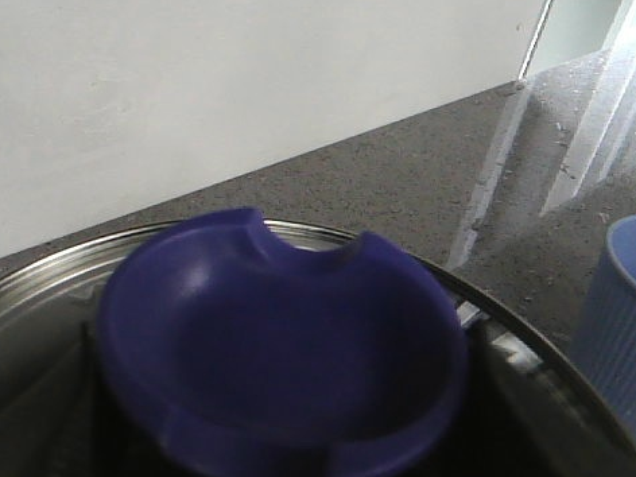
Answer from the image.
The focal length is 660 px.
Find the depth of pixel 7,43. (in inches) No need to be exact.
12 in.
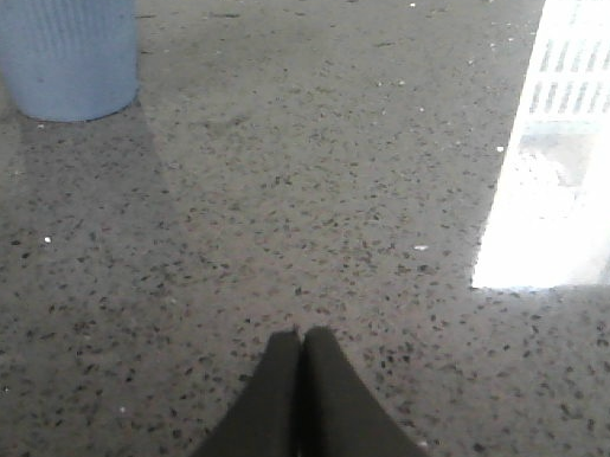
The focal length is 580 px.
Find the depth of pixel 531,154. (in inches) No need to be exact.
10 in.
